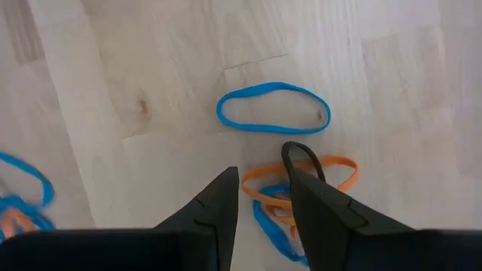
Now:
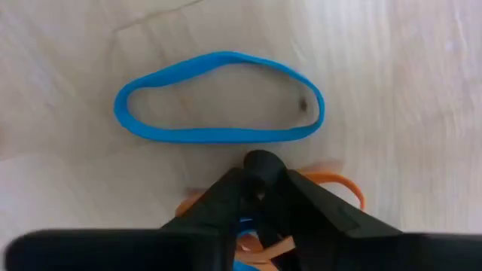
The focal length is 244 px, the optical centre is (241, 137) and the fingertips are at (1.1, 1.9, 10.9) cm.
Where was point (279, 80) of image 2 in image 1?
[306, 100]
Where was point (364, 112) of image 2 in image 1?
[354, 121]
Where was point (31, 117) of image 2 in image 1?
[168, 110]
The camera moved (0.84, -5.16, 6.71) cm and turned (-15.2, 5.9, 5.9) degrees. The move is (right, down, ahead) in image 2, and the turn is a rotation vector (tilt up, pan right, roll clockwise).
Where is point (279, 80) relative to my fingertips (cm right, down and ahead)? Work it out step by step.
Match in image 1: (306, 100)
Lens distortion: small
Corrected for the turn = (306, 100) rotated by (15.2, -5.9, -5.9) degrees = (276, 25)
Parallax in y = 25 - 80 = -55 px
Pixels from centre = 25 - 137 = -112 px
Depth = (focal length · move down - pixels from centre · move ahead) / parallax = (244 · (-5.16) - (-112) · 6.71) / (-55) = (-1259.04 - (-751.52)) / (-55) = -507.52 / (-55) = 9.2 cm
Right of the camera = (x - centre x) · depth / focal length = (279 - 241) · 9.2 / 244 = 1.4 cm
Down from the camera = (y - centre y) · depth / focal length = (80 - 137) · 9.2 / 244 = -2.1 cm
Offset = (right, down, depth) - fingertips = (1.4, -2.1, 9.2) - (1.1, 1.9, 10.9) = (0.3, -4.0, -1.7) cm
Between the fingers? no
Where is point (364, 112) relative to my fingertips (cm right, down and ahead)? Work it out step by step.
Match in image 1: (354, 121)
Lens distortion: small
Corrected for the turn = (354, 121) rotated by (15.2, -5.9, -5.9) degrees = (325, 45)
Parallax in y = 45 - 112 = -67 px
Pixels from centre = 45 - 137 = -92 px
Depth = (focal length · move down - pixels from centre · move ahead) / parallax = (244 · (-5.16) - (-92) · 6.71) / (-67) = (-1259.04 - (-617.32)) / (-67) = -641.72 / (-67) = 9.6 cm
Right of the camera = (x - centre x) · depth / focal length = (364 - 241) · 9.6 / 244 = 4.8 cm
Down from the camera = (y - centre y) · depth / focal length = (112 - 137) · 9.6 / 244 = -1.0 cm
Offset = (right, down, depth) - fingertips = (4.8, -1.0, 9.6) - (1.1, 1.9, 10.9) = (3.7, -2.9, -1.3) cm
Between the fingers? no
